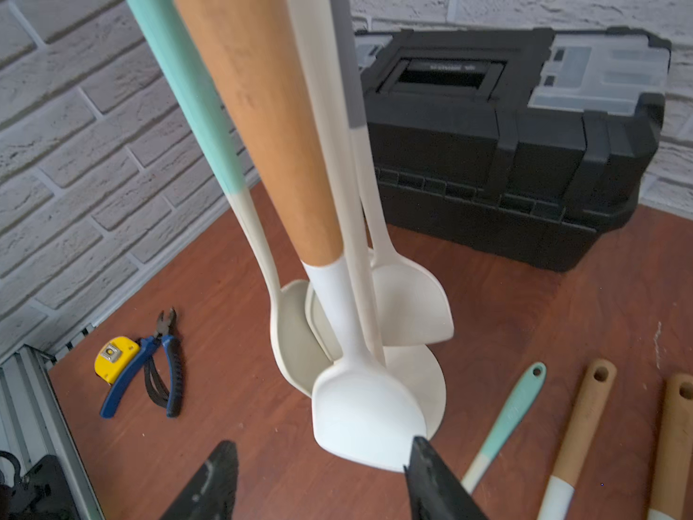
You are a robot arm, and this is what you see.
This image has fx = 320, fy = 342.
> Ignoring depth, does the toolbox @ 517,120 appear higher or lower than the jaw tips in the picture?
higher
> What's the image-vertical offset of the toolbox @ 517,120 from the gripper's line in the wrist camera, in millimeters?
78 millimetres up
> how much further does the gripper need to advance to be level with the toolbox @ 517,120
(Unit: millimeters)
about 264 millimetres
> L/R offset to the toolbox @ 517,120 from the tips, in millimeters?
177 millimetres right
